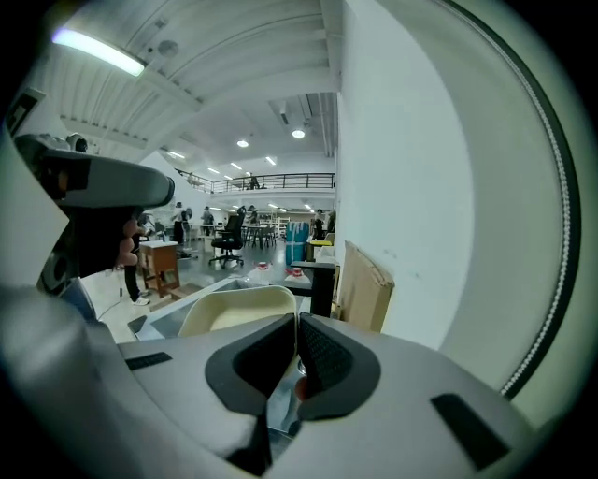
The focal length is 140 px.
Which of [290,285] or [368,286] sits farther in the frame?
[290,285]

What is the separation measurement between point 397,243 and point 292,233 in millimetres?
2734

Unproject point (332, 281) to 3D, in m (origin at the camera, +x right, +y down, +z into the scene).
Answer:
(0.076, 0.089, 0.297)

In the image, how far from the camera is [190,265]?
99.59 inches

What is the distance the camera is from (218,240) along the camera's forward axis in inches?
100.61

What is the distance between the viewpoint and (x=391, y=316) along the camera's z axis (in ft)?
0.43

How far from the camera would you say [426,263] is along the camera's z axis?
0.09 metres

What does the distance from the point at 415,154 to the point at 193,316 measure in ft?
0.97

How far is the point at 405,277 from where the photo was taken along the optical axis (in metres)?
0.12

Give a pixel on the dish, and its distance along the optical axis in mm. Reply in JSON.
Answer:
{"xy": [228, 313], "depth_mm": 138}

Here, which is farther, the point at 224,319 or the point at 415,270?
the point at 224,319

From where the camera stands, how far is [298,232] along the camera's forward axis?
9.391 feet

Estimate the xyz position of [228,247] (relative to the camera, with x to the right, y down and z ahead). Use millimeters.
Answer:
(-1382, 132, 2622)

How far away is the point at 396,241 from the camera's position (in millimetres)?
156

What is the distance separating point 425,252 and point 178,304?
0.58m

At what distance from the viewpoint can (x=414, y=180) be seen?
0.11 metres

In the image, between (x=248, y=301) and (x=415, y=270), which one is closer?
(x=415, y=270)

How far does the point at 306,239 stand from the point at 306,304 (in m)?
2.54
